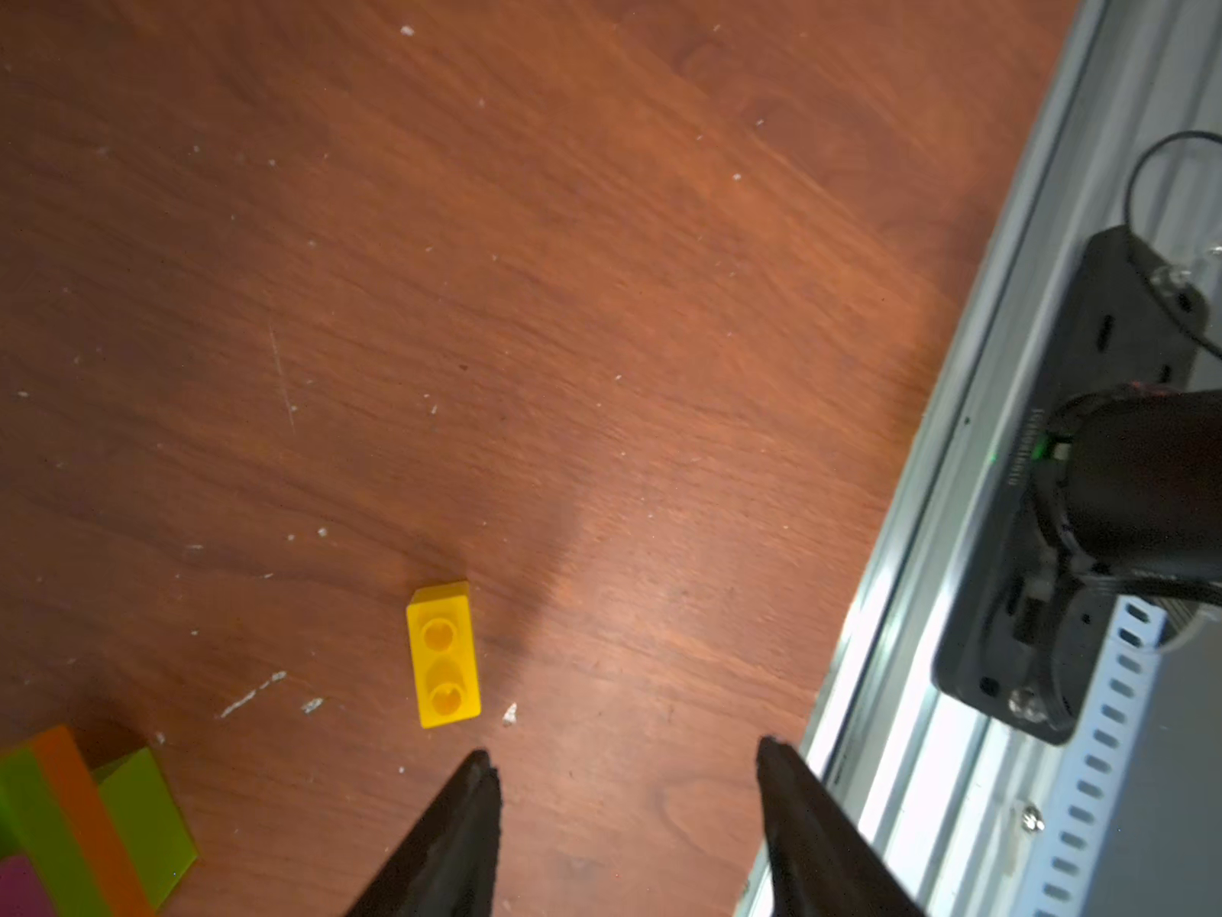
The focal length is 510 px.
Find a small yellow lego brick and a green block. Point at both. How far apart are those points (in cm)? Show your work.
Small yellow lego brick: pixel (440, 622), depth ≈ 14.0 cm
Green block: pixel (144, 813), depth ≈ 13.0 cm
Difference across the image ≈ 8.4 cm
Depth difference = 14.0 − 13.0 = 1.0 cm
Distance = √(difference across the image² + depth difference²) = √(8.4² + 1.0²) = 8.5 cm
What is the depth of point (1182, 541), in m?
0.162
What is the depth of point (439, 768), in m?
0.159
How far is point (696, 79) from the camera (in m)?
0.178
